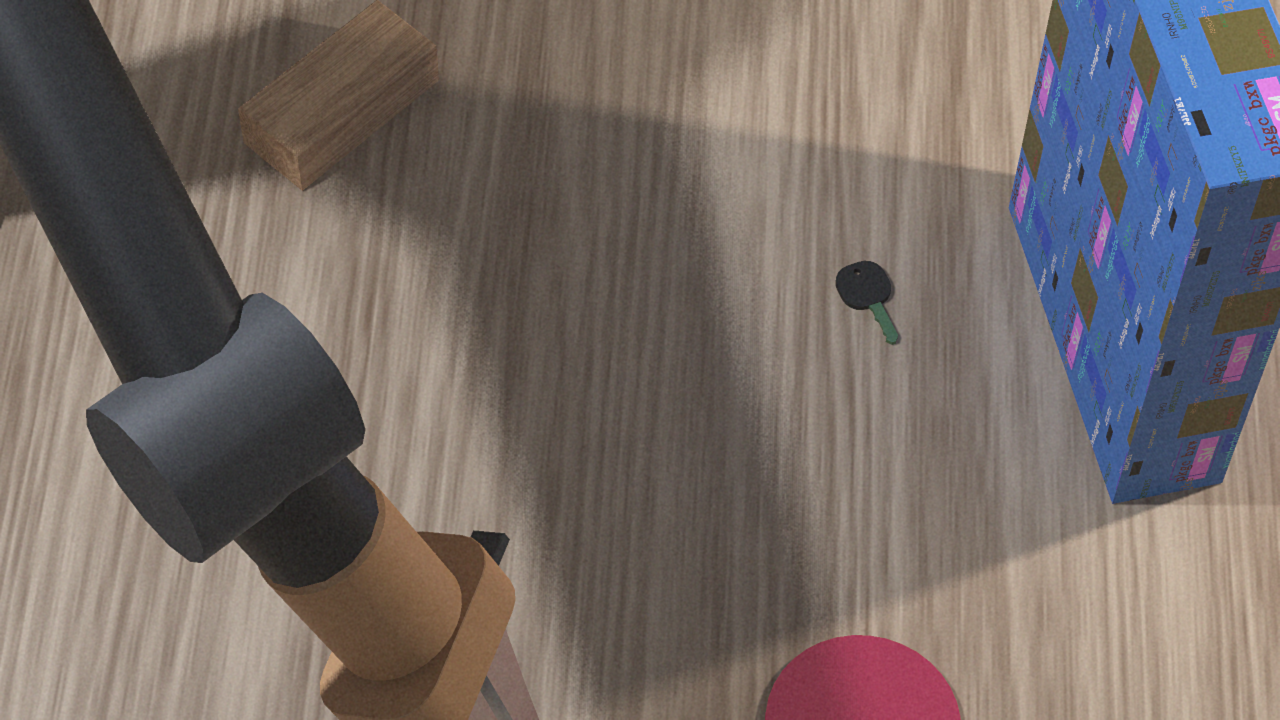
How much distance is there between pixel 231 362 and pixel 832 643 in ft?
1.630

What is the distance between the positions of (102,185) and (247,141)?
0.569 metres

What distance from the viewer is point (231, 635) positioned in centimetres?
147.3

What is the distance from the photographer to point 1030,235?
158.4 cm

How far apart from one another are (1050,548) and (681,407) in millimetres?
206

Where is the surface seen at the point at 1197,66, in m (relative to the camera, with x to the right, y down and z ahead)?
(0.250, -0.132, 1.316)

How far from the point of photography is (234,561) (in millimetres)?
1495

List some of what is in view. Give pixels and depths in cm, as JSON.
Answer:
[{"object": "key", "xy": [867, 292], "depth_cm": 158.4}]

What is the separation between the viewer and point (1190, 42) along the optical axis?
4.341 ft

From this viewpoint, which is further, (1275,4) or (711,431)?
(1275,4)

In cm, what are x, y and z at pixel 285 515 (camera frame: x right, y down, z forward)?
(-13.2, 5.8, 109.0)

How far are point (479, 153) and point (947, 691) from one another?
1.345 feet

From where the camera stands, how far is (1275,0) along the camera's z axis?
1700mm

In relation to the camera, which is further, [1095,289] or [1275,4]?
[1275,4]

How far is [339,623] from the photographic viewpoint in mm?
1138

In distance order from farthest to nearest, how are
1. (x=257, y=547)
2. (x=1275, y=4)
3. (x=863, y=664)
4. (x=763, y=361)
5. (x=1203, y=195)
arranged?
(x=1275, y=4) > (x=763, y=361) > (x=863, y=664) > (x=1203, y=195) > (x=257, y=547)

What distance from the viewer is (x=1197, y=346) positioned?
1.398 metres

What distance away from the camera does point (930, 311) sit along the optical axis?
158.2 cm
